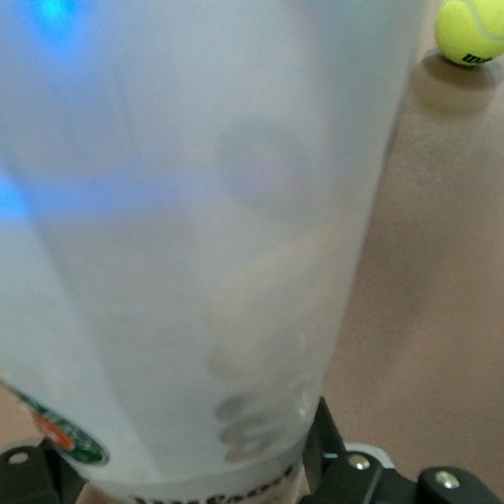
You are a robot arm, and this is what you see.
Q1. Operator here: in the gripper camera, should I jog up or down to aim at the tennis ball? Use a full sentence.
A1. As shown by the wrist cam, the gripper reaches the tennis ball in aim by moving up.

Q2. How far does the hand have to reach forward to get level with the tennis ball (m)? Use a full sentence.
A2. Depth-wise, along the approach, the tennis ball lies in front of the fingers by 0.204m.

Q3. Relative to where the hand is now, is the tennis ball left or right? Use a full sentence.
A3. Compared with the jaws, the tennis ball is off to the right.

